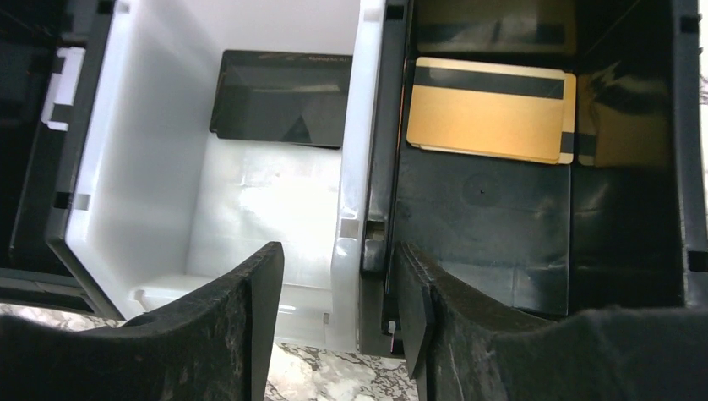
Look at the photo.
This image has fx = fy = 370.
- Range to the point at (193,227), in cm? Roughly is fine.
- About 22 cm
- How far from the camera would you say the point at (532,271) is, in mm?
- About 197 mm
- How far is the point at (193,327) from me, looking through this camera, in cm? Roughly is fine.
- About 7 cm
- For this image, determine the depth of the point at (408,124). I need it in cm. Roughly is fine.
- About 21 cm
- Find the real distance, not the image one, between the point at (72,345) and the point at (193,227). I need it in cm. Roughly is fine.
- About 20 cm
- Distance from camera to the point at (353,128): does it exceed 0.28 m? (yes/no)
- No
